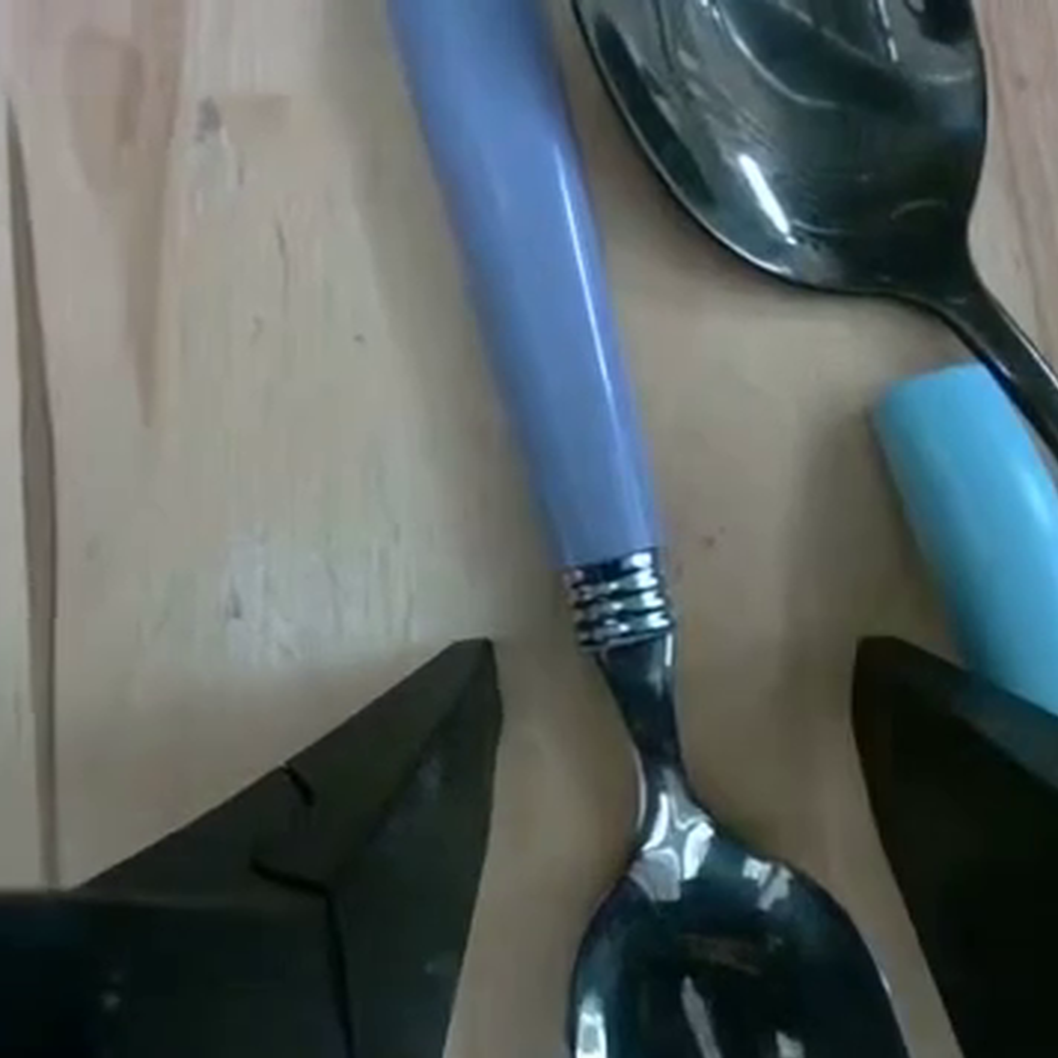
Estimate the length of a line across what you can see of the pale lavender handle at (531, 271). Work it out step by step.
Physical span ≈ 1.5 cm
Edges: (470, 289), (599, 253)
Apparent span = √((599 − 470)² + (289 − 253)²) = 134 px
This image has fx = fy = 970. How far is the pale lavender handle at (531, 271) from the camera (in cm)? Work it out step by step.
Distance = focal length × physical span / apparent span = 970 × 1.5 / 134 = 10.9 cm
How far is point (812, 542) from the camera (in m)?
0.111
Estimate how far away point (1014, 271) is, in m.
0.116
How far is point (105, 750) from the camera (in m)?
0.104
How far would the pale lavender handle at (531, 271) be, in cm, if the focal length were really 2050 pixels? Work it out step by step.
Distance = focal length × physical span / apparent span = 2050 × 1.5 / 134 = 22.9 cm
